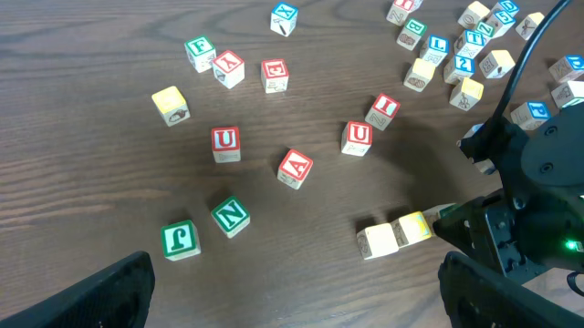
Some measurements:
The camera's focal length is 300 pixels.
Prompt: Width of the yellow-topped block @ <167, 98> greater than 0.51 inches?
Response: yes

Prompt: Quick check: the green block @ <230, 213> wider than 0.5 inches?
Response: yes

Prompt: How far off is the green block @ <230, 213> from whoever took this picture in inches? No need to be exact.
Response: 12

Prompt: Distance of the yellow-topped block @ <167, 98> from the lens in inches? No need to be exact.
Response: 14

